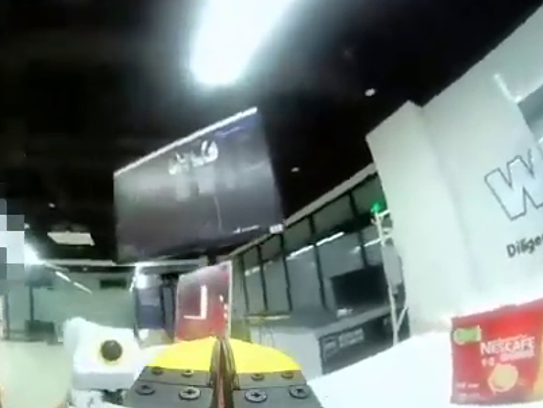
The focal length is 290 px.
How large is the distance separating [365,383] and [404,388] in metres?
0.14

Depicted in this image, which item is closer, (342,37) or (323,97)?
(342,37)

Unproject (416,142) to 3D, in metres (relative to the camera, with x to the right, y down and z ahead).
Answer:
(1.425, -0.580, 2.475)

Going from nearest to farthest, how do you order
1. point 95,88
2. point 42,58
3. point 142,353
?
point 142,353 < point 42,58 < point 95,88

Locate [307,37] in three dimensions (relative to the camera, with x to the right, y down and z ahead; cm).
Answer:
(30.2, -118.6, 179.6)

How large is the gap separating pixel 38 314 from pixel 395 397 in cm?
542.6

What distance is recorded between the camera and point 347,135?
9.855 ft

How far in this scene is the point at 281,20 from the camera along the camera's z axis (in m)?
1.64

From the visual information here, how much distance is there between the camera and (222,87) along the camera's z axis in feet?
6.93

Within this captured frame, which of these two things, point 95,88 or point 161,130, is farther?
point 161,130

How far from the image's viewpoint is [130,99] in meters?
1.98

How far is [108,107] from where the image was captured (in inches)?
78.34

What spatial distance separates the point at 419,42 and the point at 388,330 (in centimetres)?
252.6

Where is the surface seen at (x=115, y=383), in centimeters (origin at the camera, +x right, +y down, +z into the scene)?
(-13.6, 16.8, 19.6)

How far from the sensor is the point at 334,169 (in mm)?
3659

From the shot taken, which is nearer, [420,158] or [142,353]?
[142,353]

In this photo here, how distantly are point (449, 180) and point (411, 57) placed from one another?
1.14 metres

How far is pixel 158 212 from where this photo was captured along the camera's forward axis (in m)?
0.82

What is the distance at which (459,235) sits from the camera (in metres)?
2.09

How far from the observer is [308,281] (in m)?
4.65

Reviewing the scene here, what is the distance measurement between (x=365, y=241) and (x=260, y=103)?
7.902 feet

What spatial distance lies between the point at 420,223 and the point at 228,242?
2284 mm

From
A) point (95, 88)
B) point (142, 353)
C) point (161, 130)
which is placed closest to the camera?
point (142, 353)
